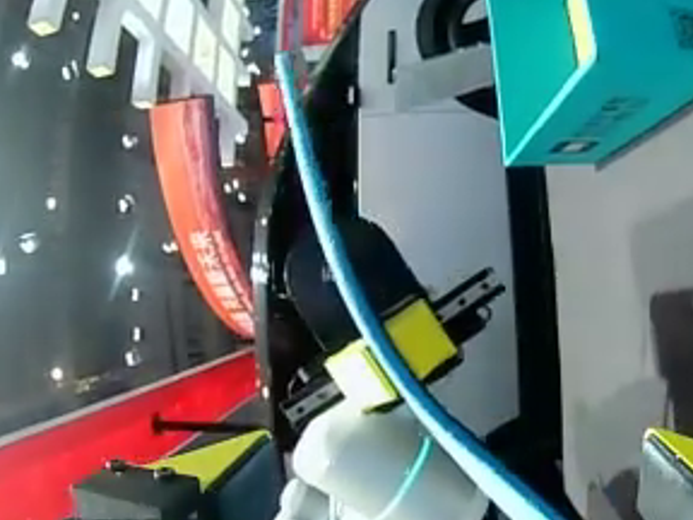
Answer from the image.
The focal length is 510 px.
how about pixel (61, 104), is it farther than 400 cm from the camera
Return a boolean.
true

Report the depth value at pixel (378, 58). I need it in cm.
about 275.0 cm

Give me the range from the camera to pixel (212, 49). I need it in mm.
about 6522 mm

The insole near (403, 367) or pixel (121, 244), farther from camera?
pixel (121, 244)

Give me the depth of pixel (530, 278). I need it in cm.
about 263.6 cm

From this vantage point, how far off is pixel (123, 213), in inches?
about 233.1 in

